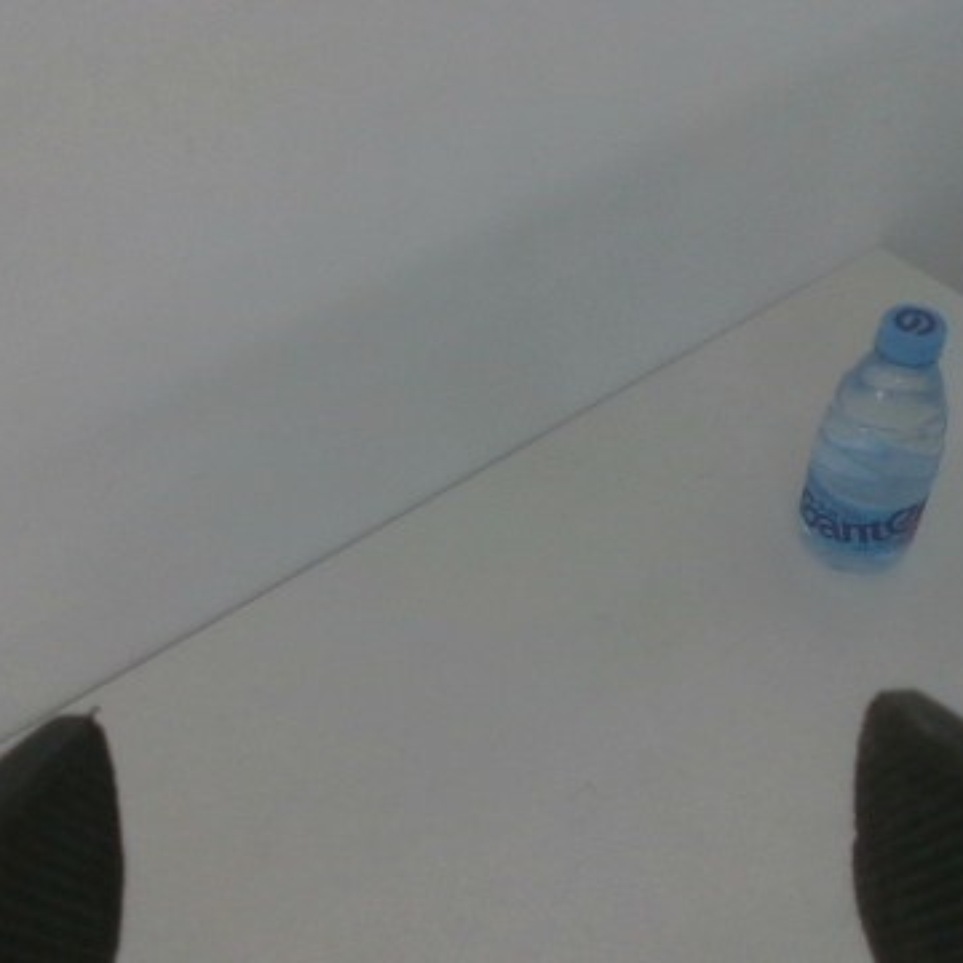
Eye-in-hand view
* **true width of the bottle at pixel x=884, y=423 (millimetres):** 61
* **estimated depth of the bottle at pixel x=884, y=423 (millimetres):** 612
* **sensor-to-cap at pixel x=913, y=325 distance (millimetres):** 601
